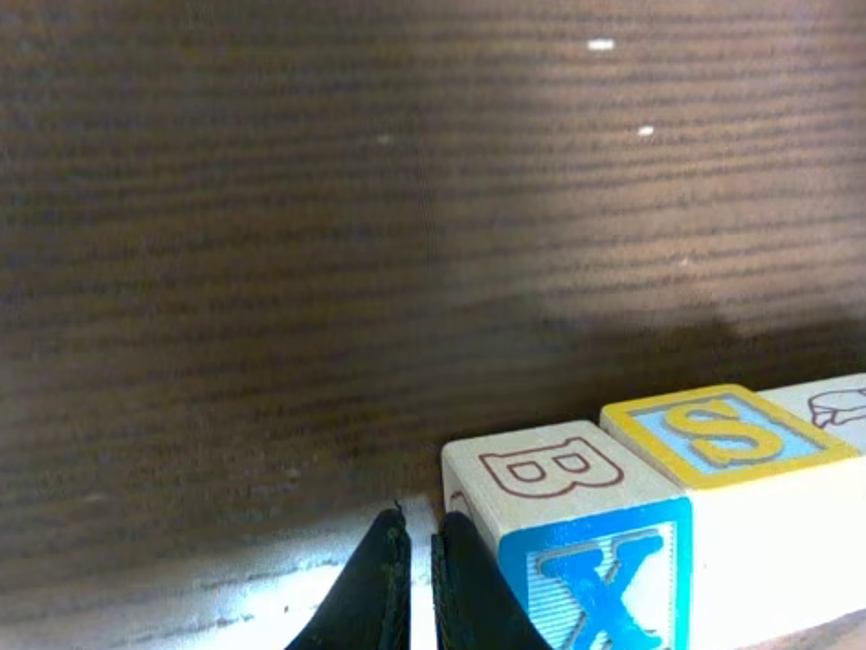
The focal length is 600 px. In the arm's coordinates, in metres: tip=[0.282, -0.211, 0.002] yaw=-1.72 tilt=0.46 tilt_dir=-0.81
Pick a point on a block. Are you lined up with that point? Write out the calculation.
Block: pixel (578, 515)
Spot straight below the gripper: (396, 510)
Offset right in the image ≈ 0.018 m
Offset up in the image ≈ 0.010 m
Image right, in the arm's axes = (cos(yaw), sin(yaw)) = (cos(-1.72), sin(-1.72)) = (-0.149, -0.989)
Image up, in the arm's axes = (-sin(yaw), cos(yaw)) = (0.989, -0.149)
Move = offset right × image right + offset up × image up = 0.018 × (-0.149, -0.989) + 0.010 × (0.989, -0.149) = (0.007, -0.019) m
New position = tip + move = (0.282, -0.211) + (0.007, -0.019) = (0.289, -0.230) m
Length of the move = √(0.007² + (-0.019)²) = 0.02025 m
Lined up (within 0.02 m)? 0.02025 ≥ 0.02, so no
